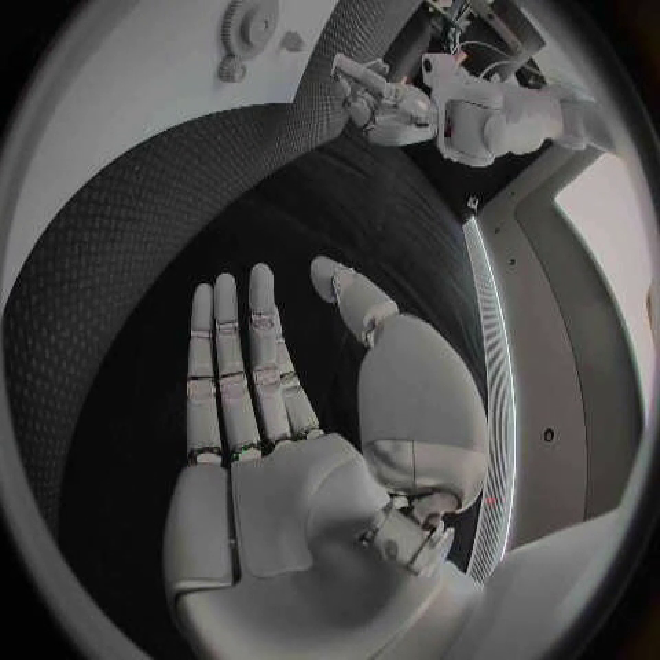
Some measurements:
how far is the surface at x=241, y=145 from the surface at x=213, y=151 in real life
(in mm) Answer in a sentence.
In the real scene, the surface at x=213, y=151 and the surface at x=241, y=145 are separated by 53 millimetres, point to point.
In this picture, how far from the camera is the surface at x=201, y=201, in mm? Answer in a sentence.
The photo places the surface at x=201, y=201 at a depth of 191 millimetres.
In this picture, how far from the camera is the surface at x=179, y=228, in mm? Answer in a sentence.
Relative to the camera, the surface at x=179, y=228 sits at a depth of 180 millimetres.
Estimate depth: the surface at x=182, y=205. (in mm) Answer in a sentence.
The surface at x=182, y=205 lies at roughly 162 millimetres from the camera.
Range to the surface at x=267, y=161, in mm? Answer in a sentence.
The photo places the surface at x=267, y=161 at a depth of 283 millimetres.
camera distance: the surface at x=241, y=145 less than the surface at x=213, y=151?
No.
